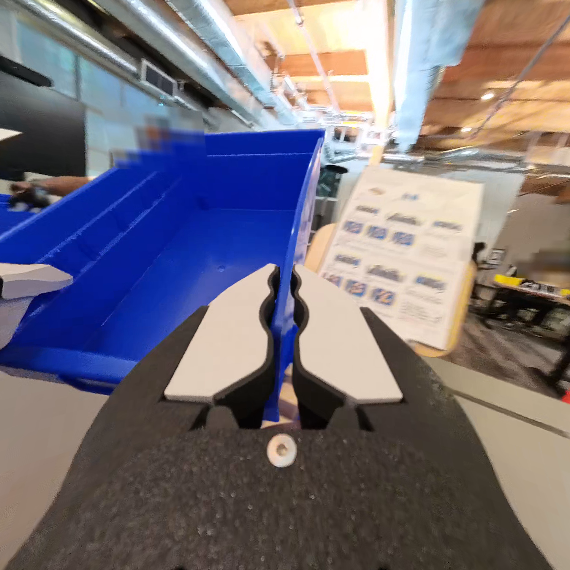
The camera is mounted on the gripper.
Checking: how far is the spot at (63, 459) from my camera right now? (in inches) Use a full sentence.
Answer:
The distance between the lens and the spot at (63, 459) is 10.7 inches.
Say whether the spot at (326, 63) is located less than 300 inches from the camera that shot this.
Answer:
Yes.
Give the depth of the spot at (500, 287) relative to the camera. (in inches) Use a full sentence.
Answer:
In camera coordinates, the spot at (500, 287) has a depth of 147.6 inches.
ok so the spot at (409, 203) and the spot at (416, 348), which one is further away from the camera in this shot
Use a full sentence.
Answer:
Of the spot at (409, 203) and the spot at (416, 348), the more remote from the camera is the spot at (409, 203).
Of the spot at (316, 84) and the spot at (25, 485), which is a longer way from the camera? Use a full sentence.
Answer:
Comparing the spot at (25, 485) and the spot at (316, 84), the more distant object is the spot at (316, 84).
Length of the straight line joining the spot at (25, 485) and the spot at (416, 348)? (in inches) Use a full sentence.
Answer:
The distance separating the spot at (25, 485) and the spot at (416, 348) is roughly 22.4 inches.
